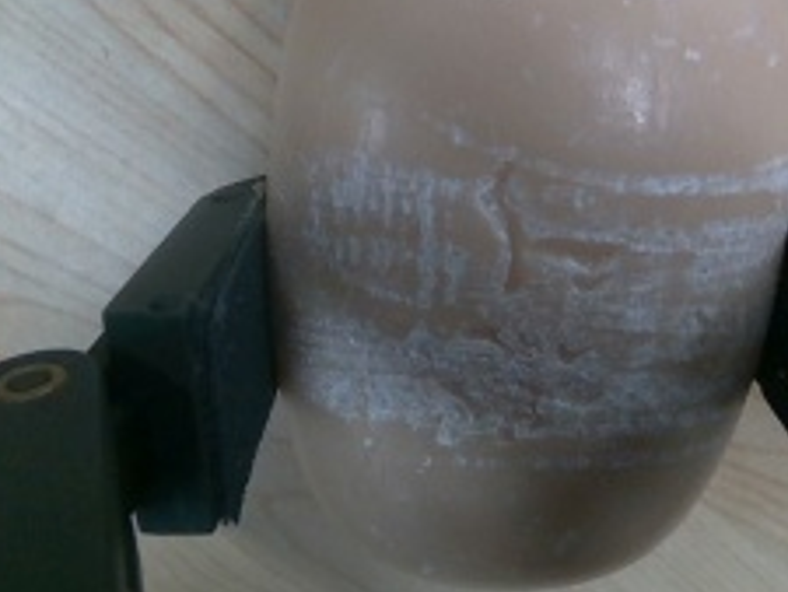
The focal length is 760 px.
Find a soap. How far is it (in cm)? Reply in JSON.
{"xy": [537, 92], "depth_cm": 6.5}
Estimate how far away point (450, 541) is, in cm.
8.0
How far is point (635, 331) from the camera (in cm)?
7.3
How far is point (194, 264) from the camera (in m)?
0.070
